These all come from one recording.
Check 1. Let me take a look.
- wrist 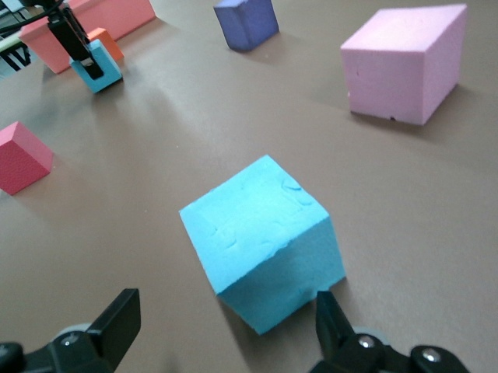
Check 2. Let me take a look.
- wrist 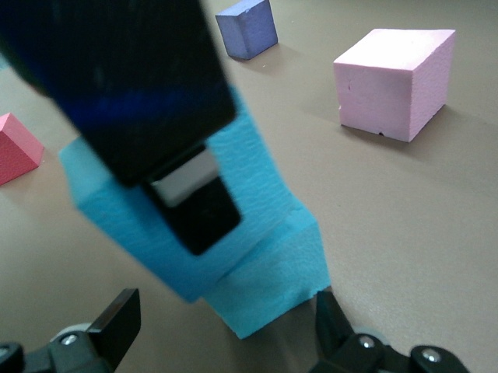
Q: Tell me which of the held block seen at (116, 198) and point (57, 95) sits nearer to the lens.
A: It's point (57, 95).
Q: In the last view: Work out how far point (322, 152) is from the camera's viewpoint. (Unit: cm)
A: It's roughly 26.0 cm from the lens.
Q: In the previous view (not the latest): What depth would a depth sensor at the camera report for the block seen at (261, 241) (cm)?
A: The block seen at (261, 241) sits about 13.9 cm away.
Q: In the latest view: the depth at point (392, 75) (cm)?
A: That's 20.7 cm.
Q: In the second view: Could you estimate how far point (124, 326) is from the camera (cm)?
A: Its depth is about 13.2 cm.
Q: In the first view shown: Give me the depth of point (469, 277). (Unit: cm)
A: It's about 15.5 cm away.
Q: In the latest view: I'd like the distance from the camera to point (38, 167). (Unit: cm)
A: Point (38, 167) sits about 40.1 cm away.
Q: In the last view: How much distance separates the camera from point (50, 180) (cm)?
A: The depth is 36.5 cm.
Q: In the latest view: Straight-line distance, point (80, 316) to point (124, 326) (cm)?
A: 11.1 cm
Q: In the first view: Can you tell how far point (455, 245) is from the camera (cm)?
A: Roughly 16.8 cm from the viewpoint.
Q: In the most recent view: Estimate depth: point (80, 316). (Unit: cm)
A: I'd say 21.5 cm.
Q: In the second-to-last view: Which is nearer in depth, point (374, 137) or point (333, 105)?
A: Point (374, 137) is nearer the lens.
